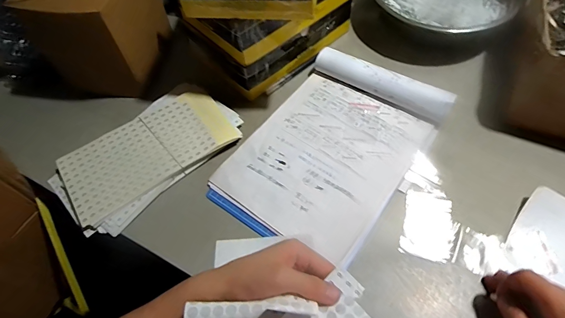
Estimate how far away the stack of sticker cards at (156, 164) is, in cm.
50.3
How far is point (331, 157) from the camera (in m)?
0.467
